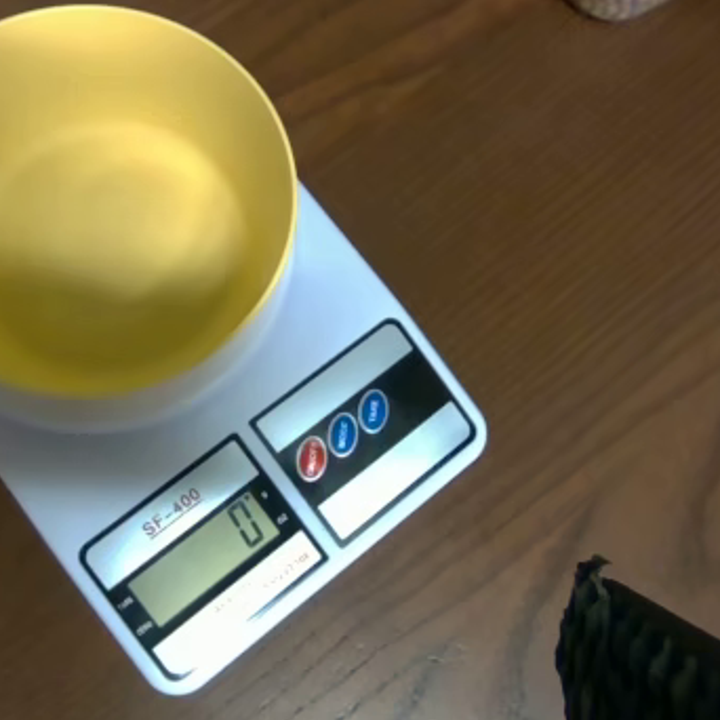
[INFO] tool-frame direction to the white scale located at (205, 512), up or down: Down.
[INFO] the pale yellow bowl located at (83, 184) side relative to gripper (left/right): Left.
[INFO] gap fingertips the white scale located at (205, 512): 0.14 m.
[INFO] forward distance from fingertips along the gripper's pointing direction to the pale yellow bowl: 0.17 m.
